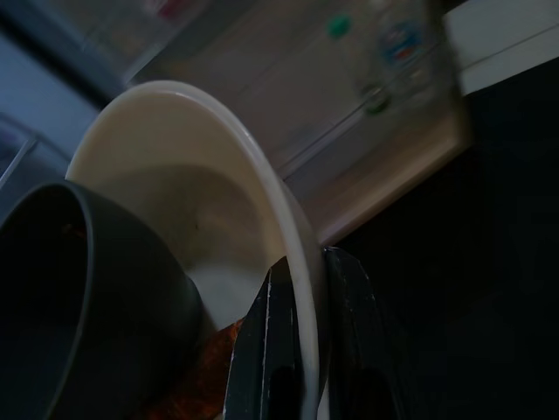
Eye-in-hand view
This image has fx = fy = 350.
the point at (x=331, y=14) camera depth (centimeters): 45.1
the point at (x=52, y=236) camera depth (centimeters): 11.8
the point at (x=424, y=407) camera depth (centimeters): 6.4
the point at (x=148, y=371) camera depth (centimeters): 10.1
the point at (x=93, y=99) camera depth (centimeters): 52.5
the point at (x=293, y=269) camera depth (centimeters): 7.4
the point at (x=376, y=84) z-depth (centimeters): 51.7
